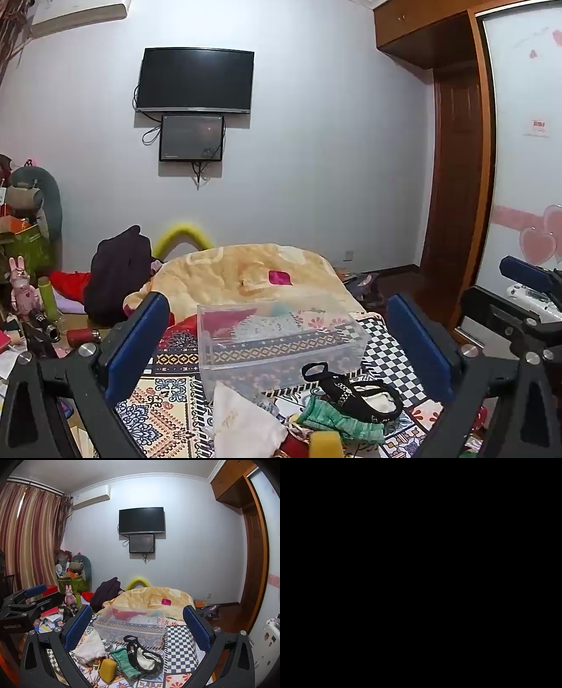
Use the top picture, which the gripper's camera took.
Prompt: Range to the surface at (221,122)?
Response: 1.49 meters from the camera.

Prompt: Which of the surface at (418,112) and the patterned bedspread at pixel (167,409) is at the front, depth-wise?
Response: The nearer one is the patterned bedspread at pixel (167,409).

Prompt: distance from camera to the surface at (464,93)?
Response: About 1.63 meters.

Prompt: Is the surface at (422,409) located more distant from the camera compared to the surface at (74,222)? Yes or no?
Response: no

